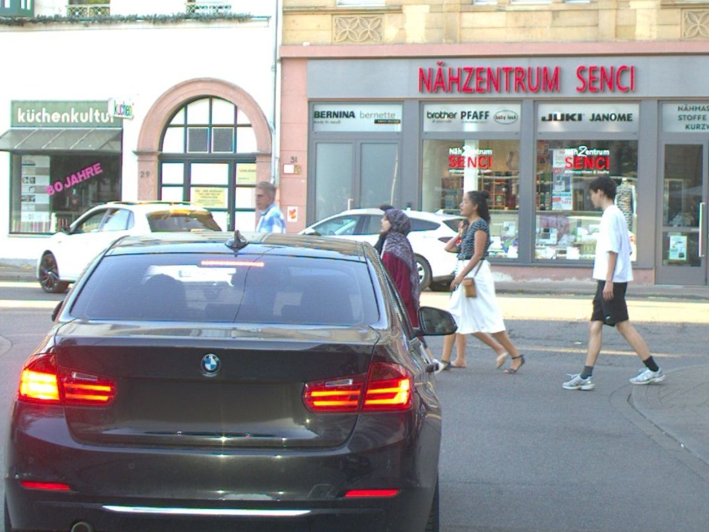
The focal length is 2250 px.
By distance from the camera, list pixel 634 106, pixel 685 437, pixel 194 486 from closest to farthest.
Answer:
pixel 194 486
pixel 685 437
pixel 634 106

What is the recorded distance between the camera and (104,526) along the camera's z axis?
28.0ft

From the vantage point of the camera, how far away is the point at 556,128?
4384 centimetres

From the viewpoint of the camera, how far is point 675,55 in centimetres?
4279

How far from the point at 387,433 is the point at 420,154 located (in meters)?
36.4

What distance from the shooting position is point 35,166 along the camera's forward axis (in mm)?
48585

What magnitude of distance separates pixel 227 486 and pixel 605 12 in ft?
117

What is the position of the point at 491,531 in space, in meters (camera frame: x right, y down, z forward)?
(0.67, 1.29, 11.00)

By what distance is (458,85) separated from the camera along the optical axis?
44.4 metres

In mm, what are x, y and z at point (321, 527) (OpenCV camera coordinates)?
(-124, 978, 8486)

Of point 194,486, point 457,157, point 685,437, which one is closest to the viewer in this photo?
point 194,486

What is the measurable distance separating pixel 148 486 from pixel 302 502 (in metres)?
0.59

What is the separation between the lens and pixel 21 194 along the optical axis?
48.5m

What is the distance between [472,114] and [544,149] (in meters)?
1.69

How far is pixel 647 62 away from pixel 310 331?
1375 inches

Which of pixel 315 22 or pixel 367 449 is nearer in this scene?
pixel 367 449

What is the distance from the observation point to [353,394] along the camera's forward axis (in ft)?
28.1

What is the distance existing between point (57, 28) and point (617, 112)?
12466mm

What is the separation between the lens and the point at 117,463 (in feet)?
27.9

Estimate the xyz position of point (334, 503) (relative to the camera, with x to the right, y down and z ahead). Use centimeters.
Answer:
(-8, 88, 845)

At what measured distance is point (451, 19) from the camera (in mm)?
44592

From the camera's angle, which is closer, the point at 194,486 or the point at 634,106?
the point at 194,486

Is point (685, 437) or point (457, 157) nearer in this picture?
point (685, 437)
